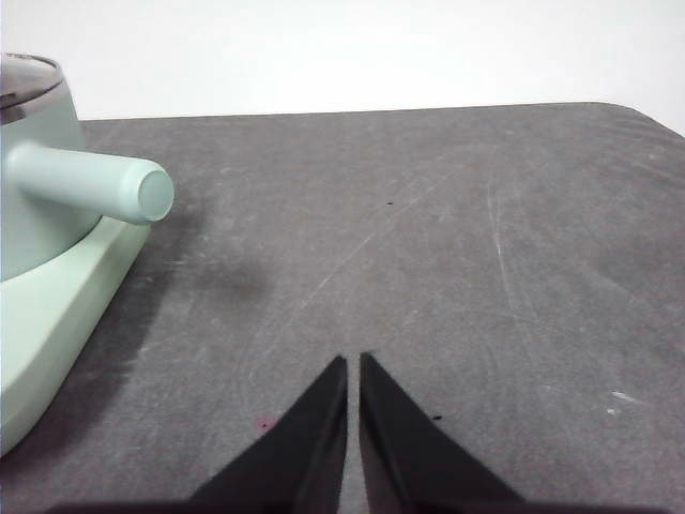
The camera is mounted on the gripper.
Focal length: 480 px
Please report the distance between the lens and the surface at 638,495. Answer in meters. About 0.216 m.
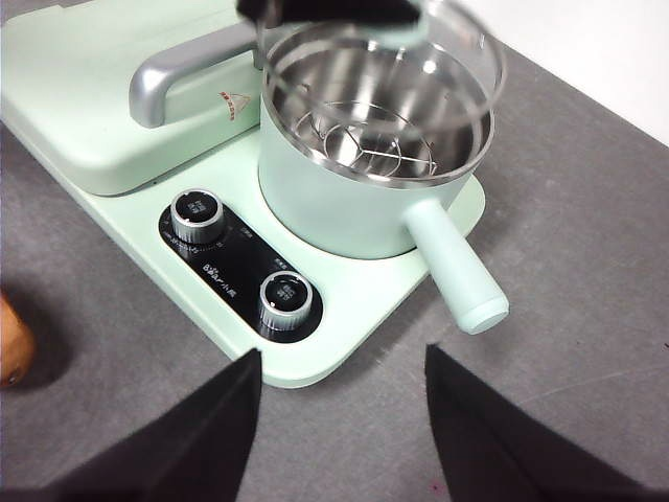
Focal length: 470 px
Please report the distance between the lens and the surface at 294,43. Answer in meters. About 0.324 m.
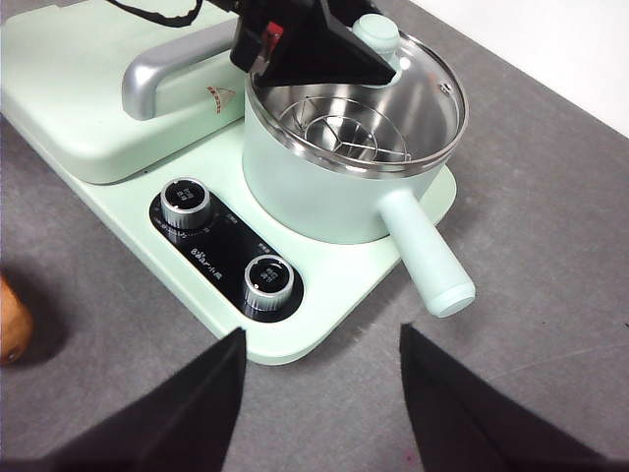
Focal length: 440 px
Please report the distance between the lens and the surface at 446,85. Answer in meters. About 0.321 m.
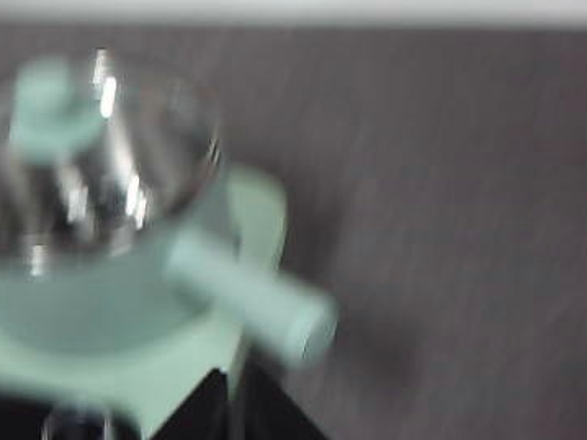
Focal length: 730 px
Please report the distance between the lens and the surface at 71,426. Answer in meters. About 0.335 m.
